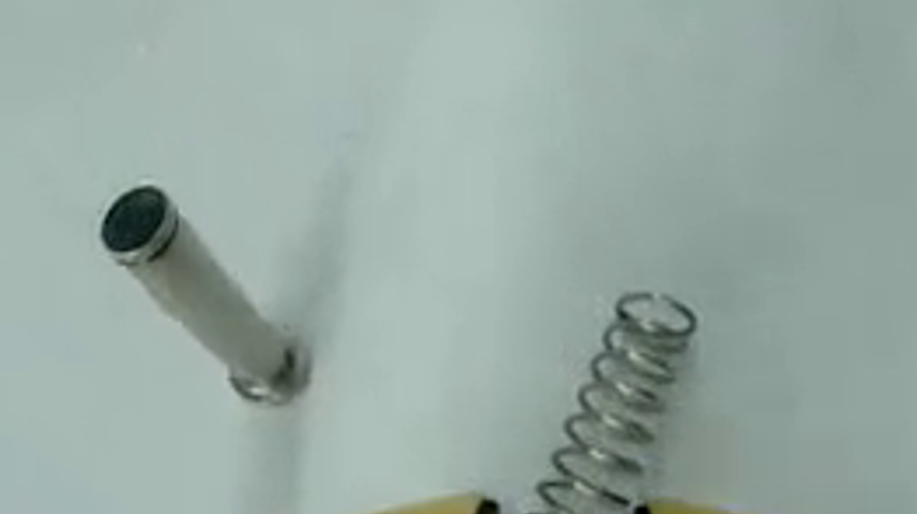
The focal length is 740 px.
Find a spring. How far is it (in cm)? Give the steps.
Location: (600, 463)
Opposite edges: (572, 412), (652, 448)
Apparent size = √((652 - 572)² + (448 - 412)²) = 88 px
Real size ≈ 1.6 cm
Depth = focal length × real size / apparent size = 740 × 1.6 / 88 = 13.5 cm
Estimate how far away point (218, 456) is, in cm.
12.9
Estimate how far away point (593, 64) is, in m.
0.184
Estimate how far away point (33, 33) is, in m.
0.200
